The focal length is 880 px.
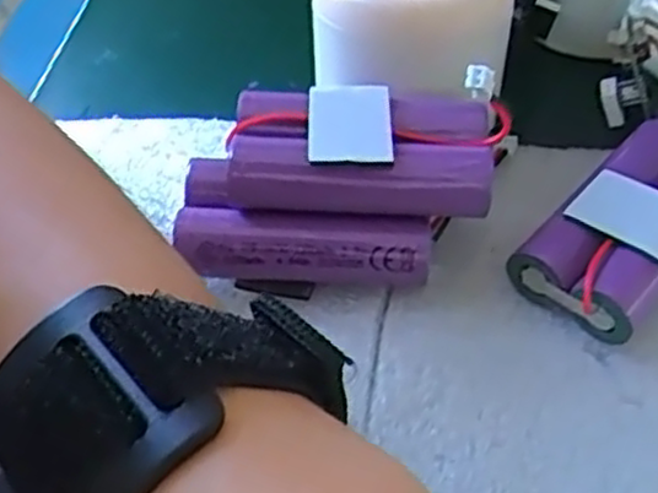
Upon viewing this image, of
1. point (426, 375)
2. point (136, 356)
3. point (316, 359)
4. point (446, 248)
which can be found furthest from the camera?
point (446, 248)

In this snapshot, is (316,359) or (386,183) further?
(386,183)

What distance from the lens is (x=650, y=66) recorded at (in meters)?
0.263

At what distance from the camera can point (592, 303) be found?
21.1cm

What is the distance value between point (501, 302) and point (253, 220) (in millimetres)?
68

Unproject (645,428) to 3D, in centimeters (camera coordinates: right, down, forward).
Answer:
(7.4, 4.3, 20.3)

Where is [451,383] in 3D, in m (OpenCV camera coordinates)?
(0.030, 0.033, 0.212)

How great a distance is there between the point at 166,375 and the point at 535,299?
4.89 inches

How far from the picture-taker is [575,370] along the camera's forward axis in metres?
0.216

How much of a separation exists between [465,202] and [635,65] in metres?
0.078

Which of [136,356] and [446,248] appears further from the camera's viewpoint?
[446,248]

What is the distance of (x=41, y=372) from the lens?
0.137m

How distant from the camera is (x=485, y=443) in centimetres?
20.2

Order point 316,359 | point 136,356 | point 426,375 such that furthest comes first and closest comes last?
point 426,375, point 316,359, point 136,356

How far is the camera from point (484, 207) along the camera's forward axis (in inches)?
8.63

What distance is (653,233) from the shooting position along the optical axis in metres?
0.214

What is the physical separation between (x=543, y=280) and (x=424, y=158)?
0.043 m

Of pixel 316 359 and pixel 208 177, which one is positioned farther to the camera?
pixel 208 177

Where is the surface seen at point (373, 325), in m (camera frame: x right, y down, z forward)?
(0.011, 0.020, 0.224)

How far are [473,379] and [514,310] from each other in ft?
0.085

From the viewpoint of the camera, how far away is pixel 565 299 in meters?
0.217

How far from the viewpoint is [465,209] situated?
220 millimetres

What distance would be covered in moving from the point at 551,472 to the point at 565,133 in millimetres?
115
